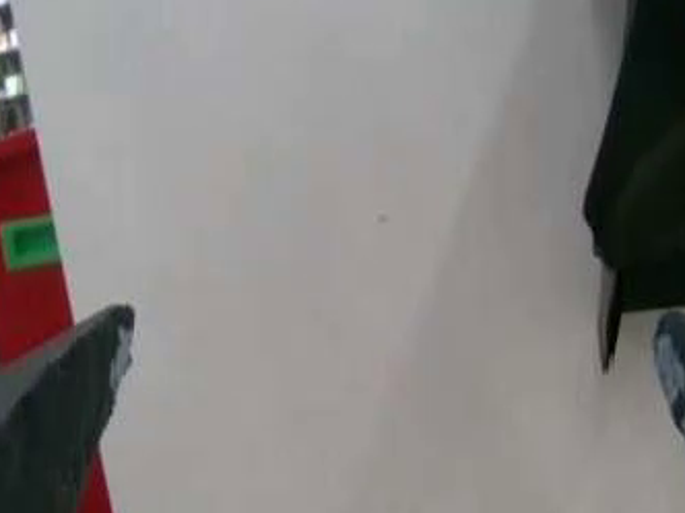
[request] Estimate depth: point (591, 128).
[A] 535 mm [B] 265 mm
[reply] [A]
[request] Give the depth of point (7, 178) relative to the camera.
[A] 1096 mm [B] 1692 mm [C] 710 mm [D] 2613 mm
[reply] [C]
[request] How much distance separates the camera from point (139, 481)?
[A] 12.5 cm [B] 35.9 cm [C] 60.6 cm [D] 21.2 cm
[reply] [C]
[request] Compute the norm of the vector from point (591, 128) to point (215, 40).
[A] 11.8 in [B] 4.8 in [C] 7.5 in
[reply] [A]
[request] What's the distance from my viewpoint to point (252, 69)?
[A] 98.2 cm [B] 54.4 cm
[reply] [B]
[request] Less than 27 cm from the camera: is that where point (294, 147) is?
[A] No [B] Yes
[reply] [A]
